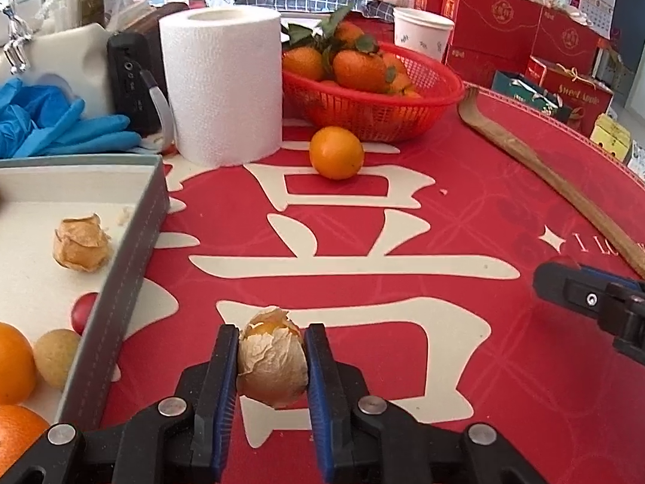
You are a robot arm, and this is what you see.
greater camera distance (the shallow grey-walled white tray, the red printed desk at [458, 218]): The red printed desk
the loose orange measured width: 3.5 cm
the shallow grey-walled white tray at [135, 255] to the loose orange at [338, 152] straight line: 13.2 cm
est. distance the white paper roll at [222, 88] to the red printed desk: 17.0 cm
